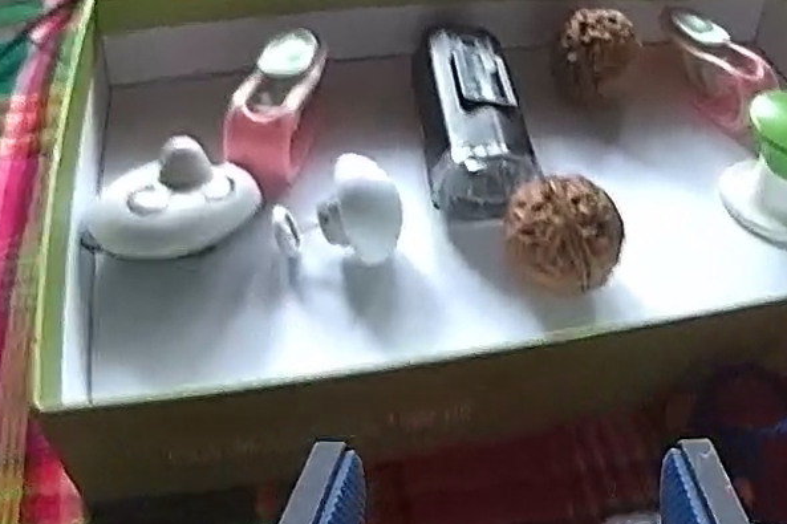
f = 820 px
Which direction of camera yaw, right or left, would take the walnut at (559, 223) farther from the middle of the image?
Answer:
left
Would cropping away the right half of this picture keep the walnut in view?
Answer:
no
